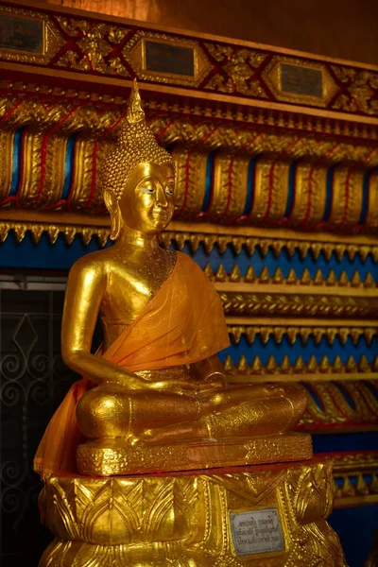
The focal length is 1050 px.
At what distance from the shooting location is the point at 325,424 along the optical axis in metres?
4.75

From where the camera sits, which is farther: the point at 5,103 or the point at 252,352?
the point at 252,352

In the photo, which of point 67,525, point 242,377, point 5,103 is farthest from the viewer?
point 242,377

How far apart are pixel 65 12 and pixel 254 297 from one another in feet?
4.97

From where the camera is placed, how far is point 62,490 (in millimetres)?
3381

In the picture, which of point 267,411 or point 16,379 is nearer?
point 267,411

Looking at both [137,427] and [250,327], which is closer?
[137,427]

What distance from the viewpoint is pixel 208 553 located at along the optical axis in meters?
3.42

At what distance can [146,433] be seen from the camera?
3.49 meters

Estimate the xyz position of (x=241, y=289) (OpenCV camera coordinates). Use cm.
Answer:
(24, 3, 485)

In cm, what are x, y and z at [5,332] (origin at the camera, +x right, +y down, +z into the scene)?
(-77, 20, 439)

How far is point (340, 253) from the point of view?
5.14m

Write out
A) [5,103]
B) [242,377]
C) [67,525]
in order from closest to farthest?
1. [67,525]
2. [5,103]
3. [242,377]

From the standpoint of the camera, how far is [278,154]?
469cm

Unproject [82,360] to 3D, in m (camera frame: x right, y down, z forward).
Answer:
(-0.37, 0.27, 3.68)

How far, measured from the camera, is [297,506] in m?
3.61

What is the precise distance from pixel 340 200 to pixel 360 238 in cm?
31

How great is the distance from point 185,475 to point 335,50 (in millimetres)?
2547

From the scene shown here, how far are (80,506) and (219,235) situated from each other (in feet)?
5.94

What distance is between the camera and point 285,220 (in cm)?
490

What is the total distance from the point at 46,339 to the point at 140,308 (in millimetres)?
769

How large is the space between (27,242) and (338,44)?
1875 millimetres

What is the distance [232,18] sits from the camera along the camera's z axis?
16.0 ft
